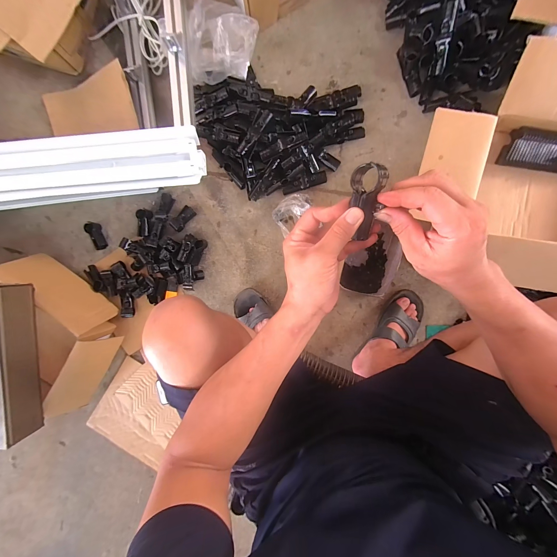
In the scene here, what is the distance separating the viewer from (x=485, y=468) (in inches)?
14.41

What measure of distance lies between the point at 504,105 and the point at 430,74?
220 millimetres

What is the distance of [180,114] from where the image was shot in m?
0.599

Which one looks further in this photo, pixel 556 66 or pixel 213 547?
pixel 556 66

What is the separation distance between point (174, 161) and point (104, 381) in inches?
28.21

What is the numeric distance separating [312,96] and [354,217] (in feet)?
1.968

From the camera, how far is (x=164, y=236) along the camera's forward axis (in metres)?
0.736

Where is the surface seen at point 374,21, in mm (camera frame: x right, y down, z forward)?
(278, -750, 713)

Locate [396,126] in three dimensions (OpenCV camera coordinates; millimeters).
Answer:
(342, -441, 711)

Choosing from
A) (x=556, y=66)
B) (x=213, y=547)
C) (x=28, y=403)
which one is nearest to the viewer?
(x=213, y=547)

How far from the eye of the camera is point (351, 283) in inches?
27.28

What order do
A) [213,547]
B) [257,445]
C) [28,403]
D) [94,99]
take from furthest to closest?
[94,99], [28,403], [257,445], [213,547]

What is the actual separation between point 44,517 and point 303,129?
1562 millimetres

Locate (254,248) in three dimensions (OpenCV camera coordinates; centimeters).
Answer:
(-7.4, -9.0, 73.9)

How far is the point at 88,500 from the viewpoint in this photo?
85.4 cm

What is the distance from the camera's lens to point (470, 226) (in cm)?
21.7

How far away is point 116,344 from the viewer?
0.786 m

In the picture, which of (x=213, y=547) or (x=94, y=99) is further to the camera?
(x=94, y=99)

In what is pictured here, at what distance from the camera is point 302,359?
53.7 centimetres

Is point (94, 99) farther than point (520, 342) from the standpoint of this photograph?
Yes

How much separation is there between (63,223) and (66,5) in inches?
22.96

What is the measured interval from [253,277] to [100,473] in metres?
0.856

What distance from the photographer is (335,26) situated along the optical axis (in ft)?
2.367
